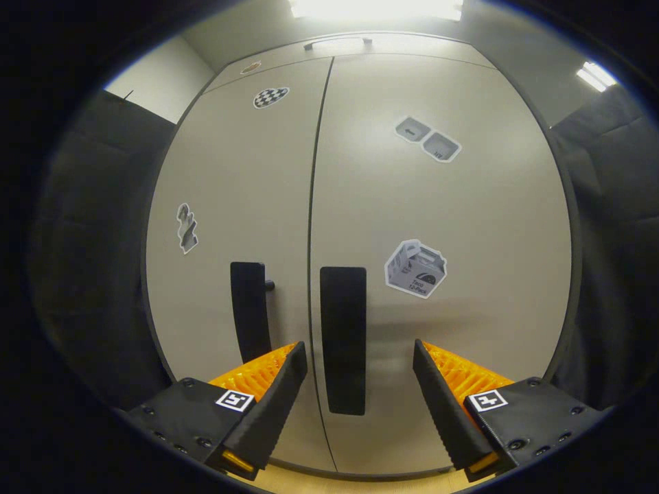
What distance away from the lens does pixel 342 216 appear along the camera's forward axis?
17.7cm

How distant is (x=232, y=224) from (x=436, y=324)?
0.212 metres

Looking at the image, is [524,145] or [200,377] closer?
[524,145]

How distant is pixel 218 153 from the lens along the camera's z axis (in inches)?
8.68

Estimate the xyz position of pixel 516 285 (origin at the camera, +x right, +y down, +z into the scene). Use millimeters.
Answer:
(159, 38, 136)

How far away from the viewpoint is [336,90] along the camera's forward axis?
192 mm

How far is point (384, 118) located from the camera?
0.578 feet

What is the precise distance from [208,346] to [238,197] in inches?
7.56

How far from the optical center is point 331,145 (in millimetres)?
185

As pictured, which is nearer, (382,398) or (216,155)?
(382,398)

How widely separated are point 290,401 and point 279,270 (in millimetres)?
120

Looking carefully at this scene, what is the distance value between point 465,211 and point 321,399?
0.784ft

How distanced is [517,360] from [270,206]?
293mm

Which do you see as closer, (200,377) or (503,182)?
(503,182)

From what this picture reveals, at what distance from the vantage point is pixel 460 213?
155 mm

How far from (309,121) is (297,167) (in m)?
0.066

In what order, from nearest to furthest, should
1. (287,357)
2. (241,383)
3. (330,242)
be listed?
(241,383), (287,357), (330,242)

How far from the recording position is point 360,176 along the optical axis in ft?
0.579

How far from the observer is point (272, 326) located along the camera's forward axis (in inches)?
7.27

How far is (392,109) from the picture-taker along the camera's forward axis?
0.175 meters

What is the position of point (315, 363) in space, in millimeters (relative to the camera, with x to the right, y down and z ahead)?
(-16, 118, 172)

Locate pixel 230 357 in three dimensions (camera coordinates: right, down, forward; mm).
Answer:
(-114, 134, 197)

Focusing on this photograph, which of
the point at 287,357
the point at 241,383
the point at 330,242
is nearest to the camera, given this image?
the point at 241,383
